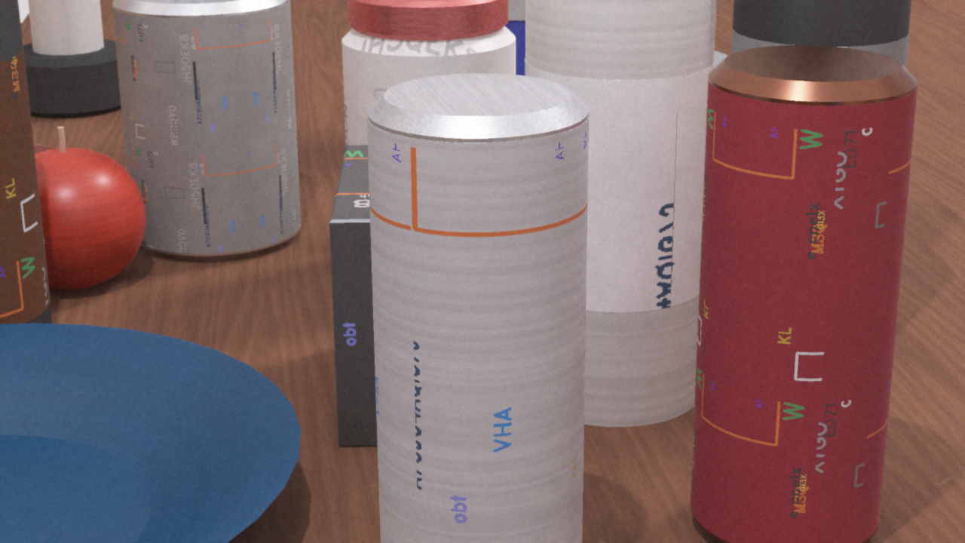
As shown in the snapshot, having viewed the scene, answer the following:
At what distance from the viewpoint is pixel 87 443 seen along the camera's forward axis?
49.3 centimetres

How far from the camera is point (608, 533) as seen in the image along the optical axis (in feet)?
1.461

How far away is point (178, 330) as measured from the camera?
1.950 feet

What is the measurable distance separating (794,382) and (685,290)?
0.335ft

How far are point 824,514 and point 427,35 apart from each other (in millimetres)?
258

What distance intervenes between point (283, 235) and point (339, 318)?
20.3 centimetres

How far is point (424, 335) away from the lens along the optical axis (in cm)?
37.0

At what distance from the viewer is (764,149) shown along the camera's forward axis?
39.0 centimetres

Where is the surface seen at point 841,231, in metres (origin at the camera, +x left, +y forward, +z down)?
(-0.090, 0.393, -0.010)

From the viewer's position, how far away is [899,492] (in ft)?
1.533

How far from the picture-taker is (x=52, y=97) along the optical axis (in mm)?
899

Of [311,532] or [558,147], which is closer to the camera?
[558,147]

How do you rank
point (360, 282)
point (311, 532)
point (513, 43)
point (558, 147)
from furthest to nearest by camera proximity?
point (513, 43) > point (360, 282) > point (311, 532) > point (558, 147)

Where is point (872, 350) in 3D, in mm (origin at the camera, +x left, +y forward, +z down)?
(-102, 409, 21)

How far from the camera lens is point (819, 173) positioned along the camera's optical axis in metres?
0.387

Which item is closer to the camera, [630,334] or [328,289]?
[630,334]

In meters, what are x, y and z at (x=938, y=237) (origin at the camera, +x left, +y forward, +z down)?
(-0.201, 0.692, -0.015)

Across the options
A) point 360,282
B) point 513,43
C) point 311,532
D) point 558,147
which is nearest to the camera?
point 558,147

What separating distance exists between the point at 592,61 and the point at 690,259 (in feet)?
0.245

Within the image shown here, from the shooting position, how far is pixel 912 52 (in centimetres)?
106.6

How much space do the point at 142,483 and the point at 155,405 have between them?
0.123ft

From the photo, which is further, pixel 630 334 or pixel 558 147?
pixel 630 334

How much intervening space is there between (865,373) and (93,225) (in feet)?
1.066
